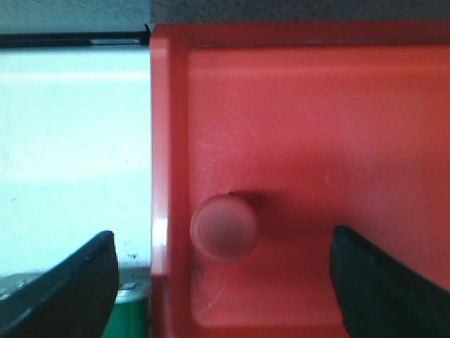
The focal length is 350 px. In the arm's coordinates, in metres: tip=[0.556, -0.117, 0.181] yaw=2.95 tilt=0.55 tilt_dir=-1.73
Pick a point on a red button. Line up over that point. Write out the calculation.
Red button: pixel (223, 227)
Where the gripper would land: (233, 245)
Error right in the picture ≈ -0.005 m
Error up in the picture ≈ 0.010 m
Picture right, in the arm's axes = (cos(yaw), sin(yaw)) = (cos(2.95), sin(2.95)) = (-0.982, 0.190)
Picture up, in the arm's axes = (-sin(yaw), cos(yaw)) = (-0.190, -0.982)
Move = error right × picture right + error up × picture up = -0.005 × (-0.982, 0.190) + 0.010 × (-0.190, -0.982) = (0.003, -0.011) m
Target = tip + move = (0.556, -0.117) + (0.003, -0.011) = (0.559, -0.128) m
Distance to move = √(0.003² + (-0.011)²) = 0.011 m
Already lined up (within 0.02 m)? 0.011 < 0.02, so yes
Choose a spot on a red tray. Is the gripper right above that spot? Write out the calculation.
Red tray: pixel (316, 105)
Where the gripper would land: (233, 245)
Error right in the picture ≈ 0.066 m
Error up in the picture ≈ 0.104 m
Picture right, in the arm's axes = (cos(yaw), sin(yaw)) = (cos(2.95), sin(2.95)) = (-0.982, 0.190)
Picture up, in the arm's axes = (-sin(yaw), cos(yaw)) = (-0.190, -0.982)
Move = error right × picture right + error up × picture up = 0.066 × (-0.982, 0.190) + 0.104 × (-0.190, -0.982) = (-0.085, -0.090) m
Target = tip + move = (0.556, -0.117) + (-0.085, -0.090) = (0.471, -0.207) m
Distance to move = √((-0.085)² + (-0.090)²) = 0.124 m
Lined up (within 0.02 m)? 0.124 ≥ 0.02, so no
